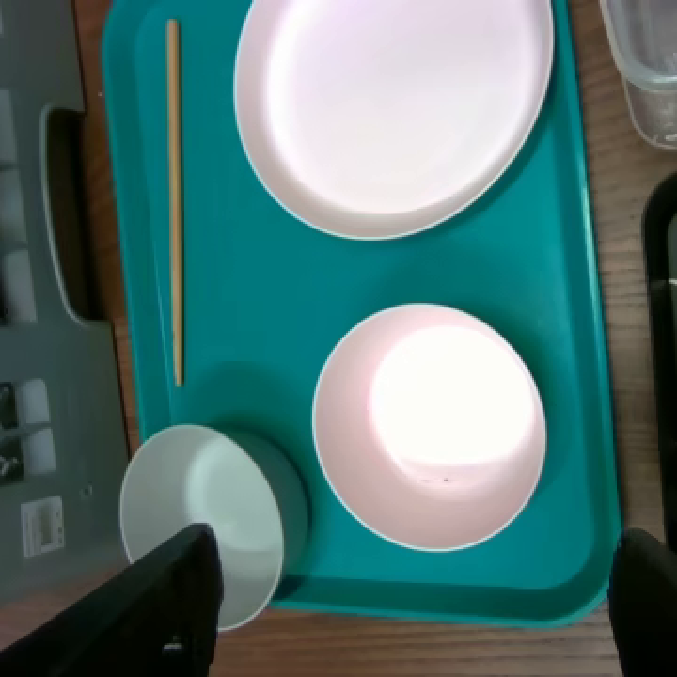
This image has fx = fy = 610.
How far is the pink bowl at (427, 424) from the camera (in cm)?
30.5
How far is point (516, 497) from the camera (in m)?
0.30
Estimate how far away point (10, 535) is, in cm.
35.9
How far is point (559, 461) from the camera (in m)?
0.32
